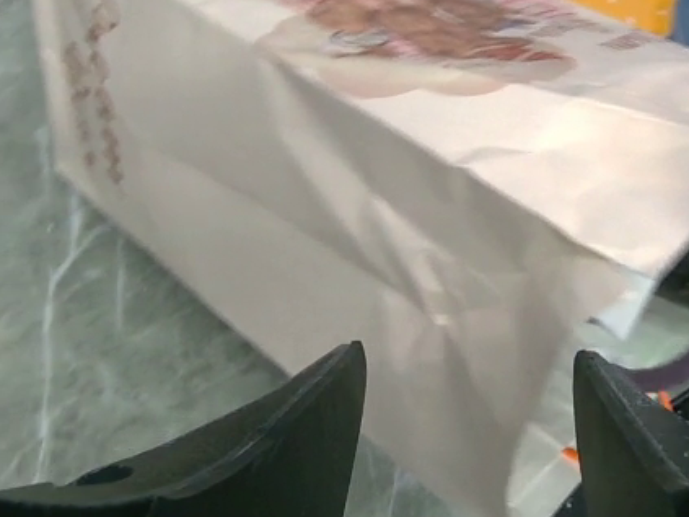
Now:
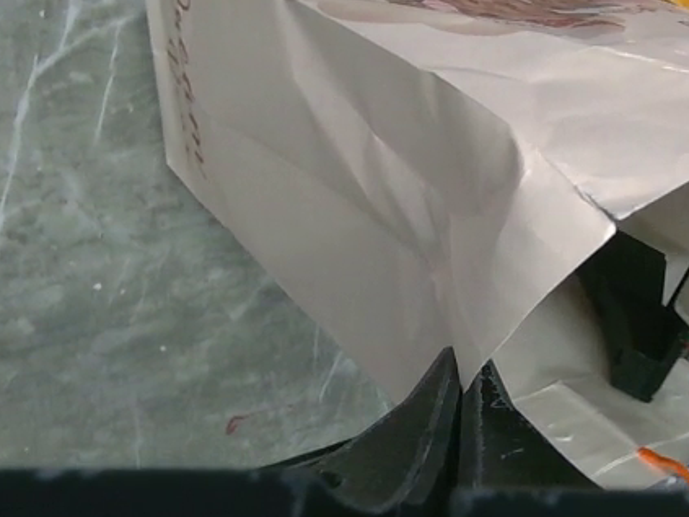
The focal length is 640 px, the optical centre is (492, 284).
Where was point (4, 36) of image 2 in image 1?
[21, 257]
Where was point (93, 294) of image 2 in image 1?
hidden
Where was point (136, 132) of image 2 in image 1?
[153, 309]
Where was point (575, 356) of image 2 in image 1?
hidden
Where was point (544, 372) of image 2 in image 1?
hidden
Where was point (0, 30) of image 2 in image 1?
[17, 252]
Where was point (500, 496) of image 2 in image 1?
on the gripper
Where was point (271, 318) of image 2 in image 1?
hidden
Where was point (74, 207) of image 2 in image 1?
[110, 394]
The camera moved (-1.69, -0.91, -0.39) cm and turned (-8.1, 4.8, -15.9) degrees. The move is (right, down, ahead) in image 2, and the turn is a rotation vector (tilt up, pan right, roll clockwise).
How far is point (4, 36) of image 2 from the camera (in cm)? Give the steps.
Match in image 1: (21, 257)
Lens distortion: too large to triangulate
Depth ≈ 27.8 cm
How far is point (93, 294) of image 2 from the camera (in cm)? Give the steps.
Match in image 1: hidden, so can't triangulate
Depth ≈ 30.9 cm
